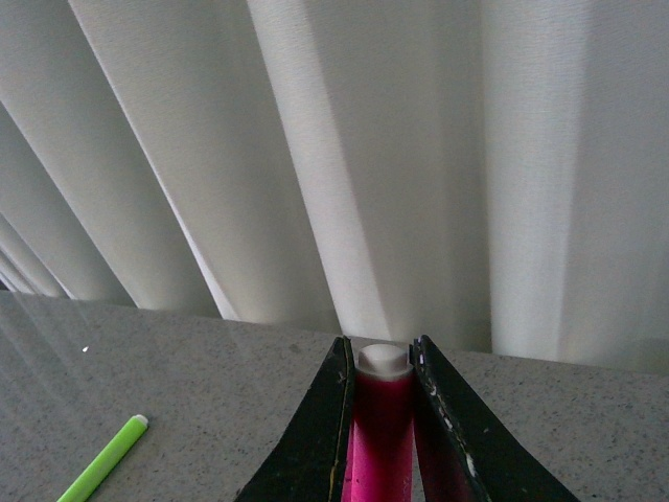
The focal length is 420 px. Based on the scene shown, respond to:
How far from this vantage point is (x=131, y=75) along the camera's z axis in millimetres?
291

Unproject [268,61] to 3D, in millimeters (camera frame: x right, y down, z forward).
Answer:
(-40, -116, 246)

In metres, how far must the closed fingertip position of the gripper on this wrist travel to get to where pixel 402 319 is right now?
0.286

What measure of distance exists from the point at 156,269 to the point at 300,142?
286mm

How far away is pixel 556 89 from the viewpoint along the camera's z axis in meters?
0.204

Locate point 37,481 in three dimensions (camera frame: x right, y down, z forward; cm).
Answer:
(-24.6, 18.7, 34.2)

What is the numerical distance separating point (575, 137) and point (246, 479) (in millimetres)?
306

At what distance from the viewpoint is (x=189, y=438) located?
342 millimetres

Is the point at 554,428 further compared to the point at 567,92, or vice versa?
the point at 554,428

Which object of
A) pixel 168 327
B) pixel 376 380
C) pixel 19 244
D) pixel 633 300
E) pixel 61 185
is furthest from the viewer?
pixel 19 244

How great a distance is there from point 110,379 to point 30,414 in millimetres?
80

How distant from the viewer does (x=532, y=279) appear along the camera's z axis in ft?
0.930

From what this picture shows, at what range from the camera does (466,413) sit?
7.1cm

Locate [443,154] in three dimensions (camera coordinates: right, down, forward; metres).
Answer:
(0.082, -0.077, 0.314)

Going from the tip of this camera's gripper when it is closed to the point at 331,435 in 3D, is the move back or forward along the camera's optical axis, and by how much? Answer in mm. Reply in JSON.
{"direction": "back", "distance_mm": 34}

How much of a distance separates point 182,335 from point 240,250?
137mm

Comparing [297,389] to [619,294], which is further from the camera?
[297,389]

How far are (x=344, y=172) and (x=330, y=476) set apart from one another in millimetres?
238

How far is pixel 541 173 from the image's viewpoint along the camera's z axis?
0.234m

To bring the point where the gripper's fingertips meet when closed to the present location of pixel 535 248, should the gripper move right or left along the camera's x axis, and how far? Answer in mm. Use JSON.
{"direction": "right", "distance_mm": 121}

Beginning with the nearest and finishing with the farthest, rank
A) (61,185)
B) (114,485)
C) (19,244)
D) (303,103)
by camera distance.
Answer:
(303,103)
(114,485)
(61,185)
(19,244)

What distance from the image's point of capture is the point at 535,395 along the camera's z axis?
0.301m

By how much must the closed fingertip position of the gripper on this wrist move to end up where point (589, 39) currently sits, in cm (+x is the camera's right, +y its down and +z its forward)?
(10.9, -12.2, 8.9)

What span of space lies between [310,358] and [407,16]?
0.289 metres

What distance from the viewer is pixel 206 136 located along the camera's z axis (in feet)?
1.079

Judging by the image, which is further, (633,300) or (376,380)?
(633,300)

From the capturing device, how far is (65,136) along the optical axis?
1.227 ft
